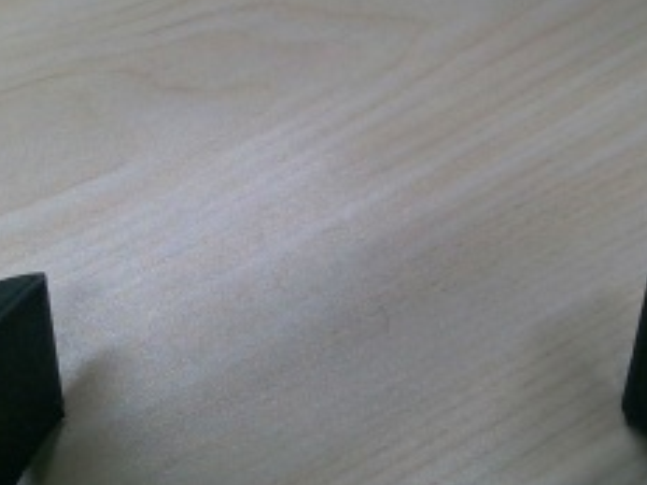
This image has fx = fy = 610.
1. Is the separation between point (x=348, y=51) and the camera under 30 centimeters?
Yes
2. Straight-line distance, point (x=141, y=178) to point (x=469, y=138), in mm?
87 millimeters
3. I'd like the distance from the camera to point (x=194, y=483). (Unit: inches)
Point (x=194, y=483) sits about 4.7 inches away.
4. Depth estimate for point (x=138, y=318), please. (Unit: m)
Roughly 0.134 meters.
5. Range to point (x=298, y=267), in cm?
Its depth is about 14.3 centimeters.
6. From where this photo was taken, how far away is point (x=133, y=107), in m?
The camera is 0.164 meters from point (x=133, y=107).
